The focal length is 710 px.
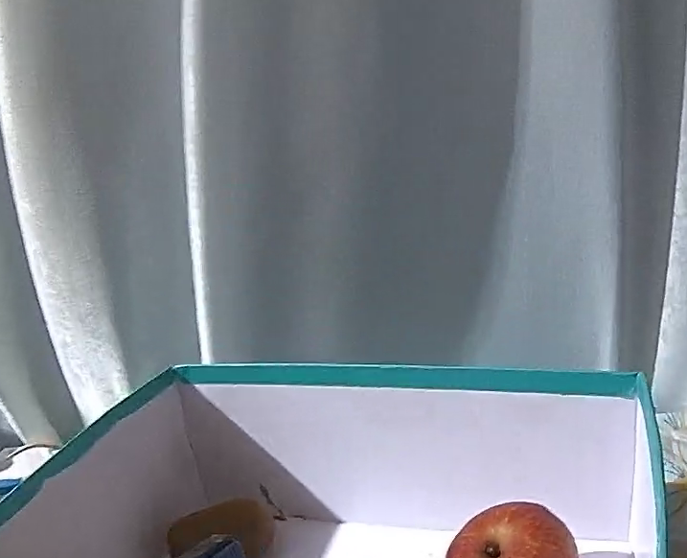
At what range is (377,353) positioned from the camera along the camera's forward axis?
53.6cm

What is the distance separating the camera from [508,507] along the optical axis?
1.077 ft

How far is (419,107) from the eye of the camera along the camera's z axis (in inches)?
18.76

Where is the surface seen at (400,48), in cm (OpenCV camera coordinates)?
(3.4, -15.5, 46.4)

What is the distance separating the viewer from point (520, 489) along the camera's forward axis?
381 mm

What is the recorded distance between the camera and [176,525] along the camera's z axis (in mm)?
406

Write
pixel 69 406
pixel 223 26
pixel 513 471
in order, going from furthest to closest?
1. pixel 69 406
2. pixel 223 26
3. pixel 513 471

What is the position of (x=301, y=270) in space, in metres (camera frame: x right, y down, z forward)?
(-0.030, -0.006, 0.511)

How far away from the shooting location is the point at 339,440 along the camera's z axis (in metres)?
0.41

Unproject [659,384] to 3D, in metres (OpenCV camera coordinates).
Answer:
(0.242, 0.079, 0.509)

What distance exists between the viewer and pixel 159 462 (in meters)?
0.42

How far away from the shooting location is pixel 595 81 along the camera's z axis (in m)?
0.45

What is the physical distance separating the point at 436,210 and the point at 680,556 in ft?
0.92

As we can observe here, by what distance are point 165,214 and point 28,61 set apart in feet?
0.51

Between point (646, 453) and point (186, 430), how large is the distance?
0.29m

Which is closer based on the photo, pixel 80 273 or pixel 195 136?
pixel 195 136

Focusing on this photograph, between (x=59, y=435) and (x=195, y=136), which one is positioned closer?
(x=195, y=136)

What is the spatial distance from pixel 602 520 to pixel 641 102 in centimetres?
28.0

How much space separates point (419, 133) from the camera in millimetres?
482

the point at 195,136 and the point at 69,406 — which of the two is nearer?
the point at 195,136

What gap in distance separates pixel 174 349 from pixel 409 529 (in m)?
0.23

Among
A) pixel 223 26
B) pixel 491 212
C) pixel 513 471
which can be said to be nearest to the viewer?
pixel 513 471

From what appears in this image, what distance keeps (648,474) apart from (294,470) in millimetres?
228
